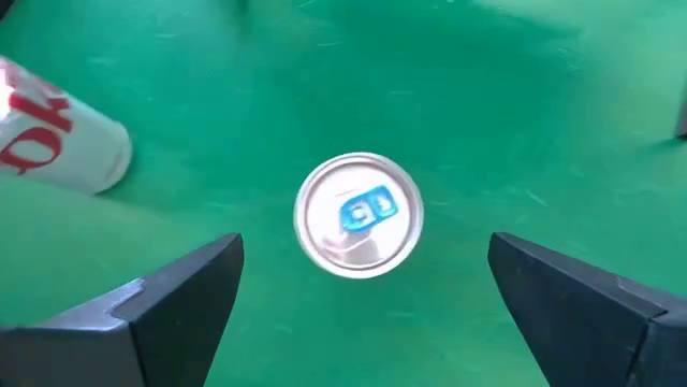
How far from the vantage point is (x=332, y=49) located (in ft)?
1.06

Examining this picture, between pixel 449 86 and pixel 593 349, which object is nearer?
pixel 593 349

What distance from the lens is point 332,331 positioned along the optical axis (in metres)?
0.27

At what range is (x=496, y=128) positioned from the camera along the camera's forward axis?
11.62 inches

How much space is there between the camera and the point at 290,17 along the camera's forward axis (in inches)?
13.11

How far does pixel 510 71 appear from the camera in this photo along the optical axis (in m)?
0.31

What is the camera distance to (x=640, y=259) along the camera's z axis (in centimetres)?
26.6

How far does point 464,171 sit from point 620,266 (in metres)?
0.14

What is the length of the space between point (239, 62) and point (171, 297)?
0.986ft

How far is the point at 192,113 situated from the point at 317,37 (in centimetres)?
13.5

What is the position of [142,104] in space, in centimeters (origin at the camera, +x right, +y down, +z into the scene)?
(-18.7, -8.3, 32.3)

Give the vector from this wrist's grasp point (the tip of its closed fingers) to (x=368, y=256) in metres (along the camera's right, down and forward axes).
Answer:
(0.000, 0.007, 0.035)

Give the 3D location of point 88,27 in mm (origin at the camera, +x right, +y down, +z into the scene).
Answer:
(-255, -167, 346)

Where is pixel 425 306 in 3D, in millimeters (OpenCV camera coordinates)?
(64, 87, 268)

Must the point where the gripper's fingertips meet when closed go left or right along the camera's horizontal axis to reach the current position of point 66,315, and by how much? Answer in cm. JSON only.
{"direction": "left", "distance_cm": 5.9}

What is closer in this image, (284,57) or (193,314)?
(193,314)

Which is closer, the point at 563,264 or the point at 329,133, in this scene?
the point at 563,264

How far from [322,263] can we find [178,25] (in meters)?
0.32

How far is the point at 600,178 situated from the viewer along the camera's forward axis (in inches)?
11.05

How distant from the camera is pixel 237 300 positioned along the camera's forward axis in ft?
0.92

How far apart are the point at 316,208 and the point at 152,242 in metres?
0.21

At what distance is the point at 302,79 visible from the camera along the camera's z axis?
0.32m

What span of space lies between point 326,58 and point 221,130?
0.381ft

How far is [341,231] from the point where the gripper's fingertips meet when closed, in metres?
0.04

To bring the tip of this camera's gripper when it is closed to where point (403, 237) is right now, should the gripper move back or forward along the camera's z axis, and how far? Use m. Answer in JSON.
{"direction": "forward", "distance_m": 0.036}
